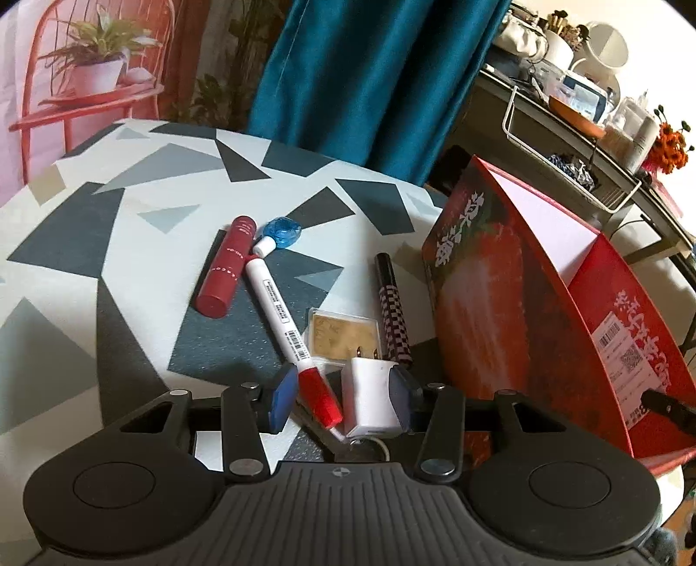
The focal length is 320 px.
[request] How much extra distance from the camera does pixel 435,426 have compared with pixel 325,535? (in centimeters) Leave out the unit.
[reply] 3
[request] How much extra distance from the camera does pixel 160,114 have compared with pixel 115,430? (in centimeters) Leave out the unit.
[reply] 69
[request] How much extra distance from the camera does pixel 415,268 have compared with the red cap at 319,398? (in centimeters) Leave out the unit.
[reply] 15
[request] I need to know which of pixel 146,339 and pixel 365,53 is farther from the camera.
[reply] pixel 365,53
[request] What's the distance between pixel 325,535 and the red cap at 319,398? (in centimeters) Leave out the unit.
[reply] 15
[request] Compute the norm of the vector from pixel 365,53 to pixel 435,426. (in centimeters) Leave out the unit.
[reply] 48
